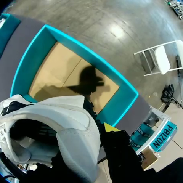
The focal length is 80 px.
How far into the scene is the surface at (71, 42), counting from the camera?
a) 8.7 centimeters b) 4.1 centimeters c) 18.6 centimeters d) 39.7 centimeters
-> c
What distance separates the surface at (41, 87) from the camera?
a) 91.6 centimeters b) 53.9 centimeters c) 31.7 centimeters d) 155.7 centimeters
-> c
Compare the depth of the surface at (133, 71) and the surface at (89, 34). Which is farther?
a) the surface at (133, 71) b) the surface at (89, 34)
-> a
